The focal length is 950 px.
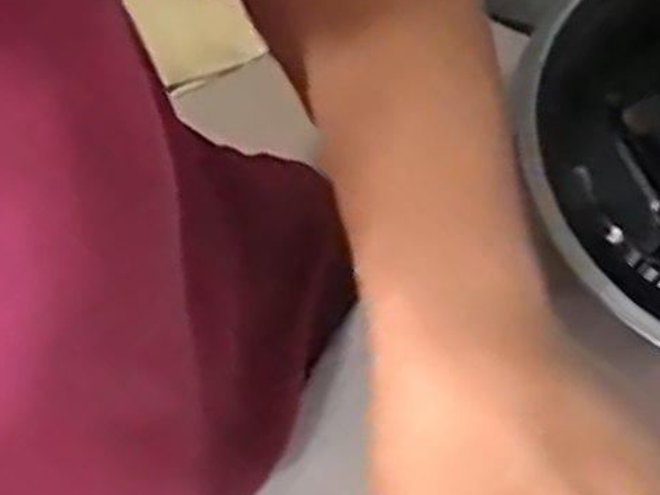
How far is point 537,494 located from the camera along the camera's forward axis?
222 mm

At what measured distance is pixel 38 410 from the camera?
8.69 inches

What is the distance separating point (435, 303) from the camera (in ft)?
0.836

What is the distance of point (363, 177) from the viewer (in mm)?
278

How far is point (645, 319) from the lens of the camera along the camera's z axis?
0.310 m

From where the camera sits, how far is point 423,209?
0.268 metres

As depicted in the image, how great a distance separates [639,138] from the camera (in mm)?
339
